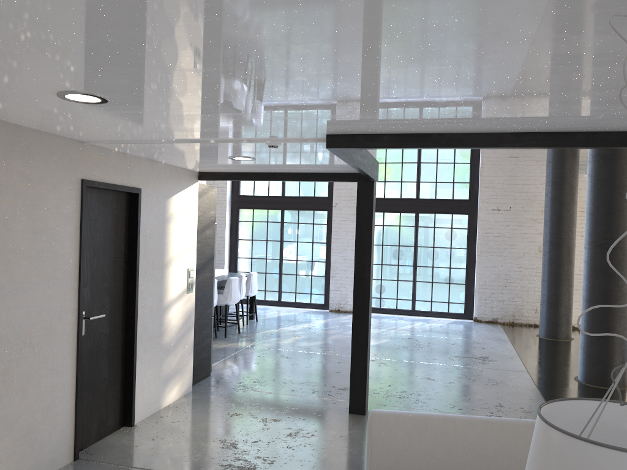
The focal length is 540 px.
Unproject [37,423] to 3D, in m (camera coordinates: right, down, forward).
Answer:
(-1.79, 1.17, 3.53)

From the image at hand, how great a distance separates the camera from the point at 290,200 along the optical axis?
483 inches

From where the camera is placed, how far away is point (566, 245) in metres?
9.31

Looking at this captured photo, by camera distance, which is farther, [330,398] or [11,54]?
[330,398]

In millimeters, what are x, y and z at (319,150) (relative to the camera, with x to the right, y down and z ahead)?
(46, -664, 3895)

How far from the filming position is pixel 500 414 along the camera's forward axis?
5.27m

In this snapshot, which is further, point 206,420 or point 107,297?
point 206,420

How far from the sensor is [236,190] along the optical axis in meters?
12.6

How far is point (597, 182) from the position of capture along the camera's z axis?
6439 millimetres

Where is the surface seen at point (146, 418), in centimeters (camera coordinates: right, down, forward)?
(-148, 155, 479)

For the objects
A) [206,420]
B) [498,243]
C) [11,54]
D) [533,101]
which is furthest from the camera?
[498,243]

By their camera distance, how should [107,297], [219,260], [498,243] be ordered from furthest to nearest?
[219,260] → [498,243] → [107,297]

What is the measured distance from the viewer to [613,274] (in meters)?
6.33

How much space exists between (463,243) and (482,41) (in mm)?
10147

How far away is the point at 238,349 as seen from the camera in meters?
7.75

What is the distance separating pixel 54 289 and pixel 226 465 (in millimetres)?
1720

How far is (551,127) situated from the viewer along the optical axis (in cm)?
282

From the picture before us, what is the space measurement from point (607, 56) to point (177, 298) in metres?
4.37

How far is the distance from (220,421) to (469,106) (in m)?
3.57

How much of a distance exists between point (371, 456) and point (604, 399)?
1.70 m

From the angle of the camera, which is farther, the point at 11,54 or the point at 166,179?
the point at 166,179

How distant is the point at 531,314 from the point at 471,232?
2.01 meters

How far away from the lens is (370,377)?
21.2 feet
